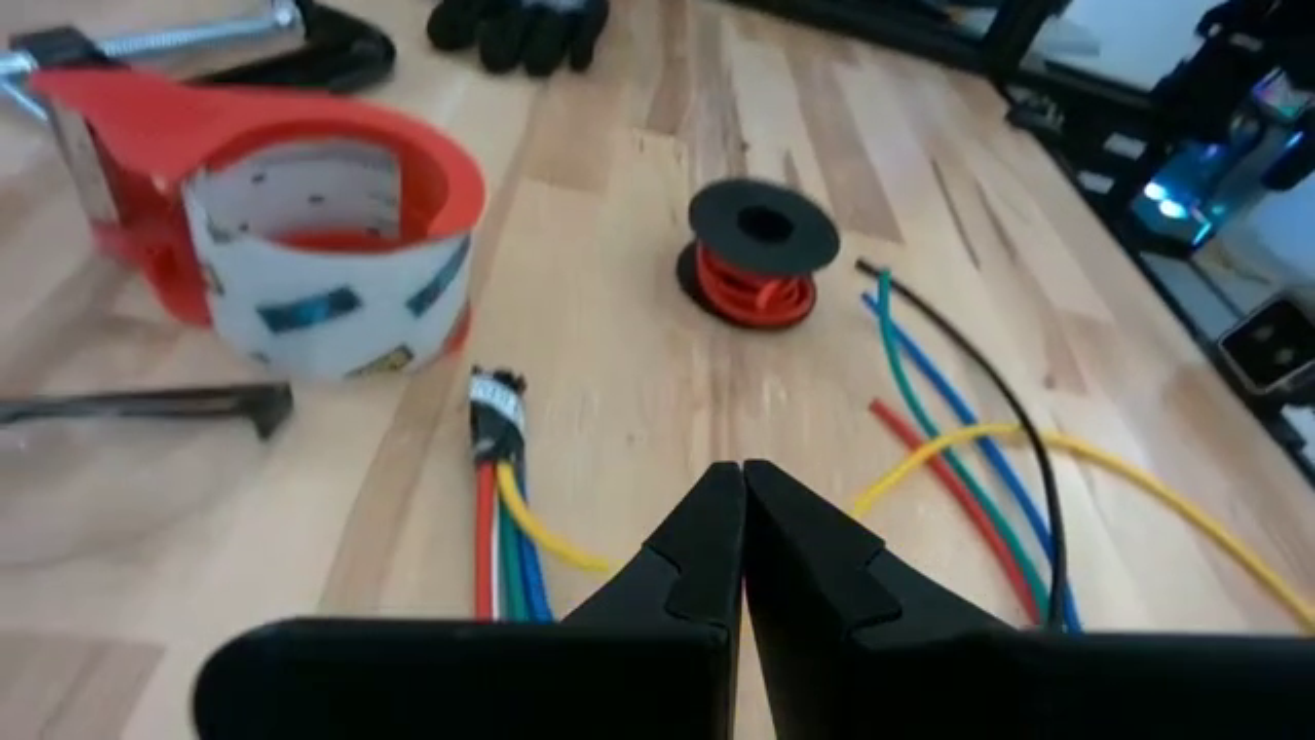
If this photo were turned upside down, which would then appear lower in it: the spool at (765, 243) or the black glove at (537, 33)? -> The black glove.
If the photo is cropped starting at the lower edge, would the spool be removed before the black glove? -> Yes.
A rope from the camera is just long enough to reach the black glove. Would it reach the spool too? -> Yes.
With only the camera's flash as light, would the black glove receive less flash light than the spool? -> Yes.
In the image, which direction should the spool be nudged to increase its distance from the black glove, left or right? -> Right.
